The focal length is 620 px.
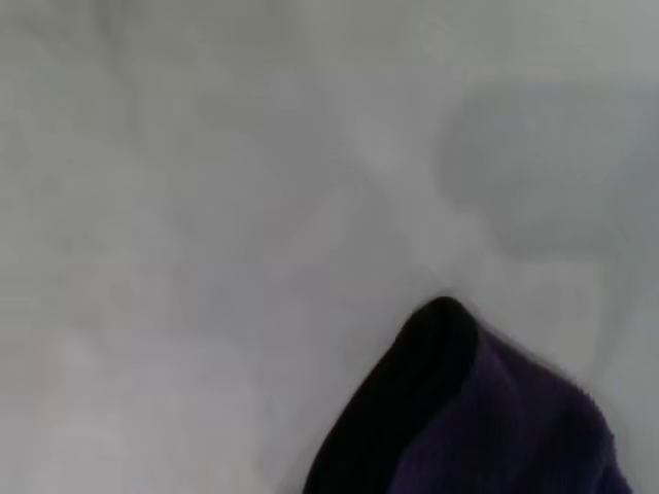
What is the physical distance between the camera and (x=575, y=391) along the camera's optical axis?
0.19 meters

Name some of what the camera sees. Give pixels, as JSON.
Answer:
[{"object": "rag", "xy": [484, 411]}]

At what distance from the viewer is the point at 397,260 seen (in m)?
0.20

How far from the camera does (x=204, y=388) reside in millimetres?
186

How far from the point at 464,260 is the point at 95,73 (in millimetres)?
126

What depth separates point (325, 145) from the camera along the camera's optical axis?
19.4cm

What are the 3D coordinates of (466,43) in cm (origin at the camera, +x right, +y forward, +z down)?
(4.1, 20.0, -6.5)

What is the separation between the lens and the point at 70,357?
183 millimetres

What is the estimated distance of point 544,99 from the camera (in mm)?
201

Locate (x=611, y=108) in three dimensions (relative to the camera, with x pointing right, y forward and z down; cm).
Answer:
(8.9, 20.3, -4.5)

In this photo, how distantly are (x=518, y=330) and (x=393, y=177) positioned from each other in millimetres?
62

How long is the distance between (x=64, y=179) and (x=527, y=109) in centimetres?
14.4

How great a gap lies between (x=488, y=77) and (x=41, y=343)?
0.518 ft

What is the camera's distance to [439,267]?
7.71 inches

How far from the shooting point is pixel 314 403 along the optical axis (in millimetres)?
189
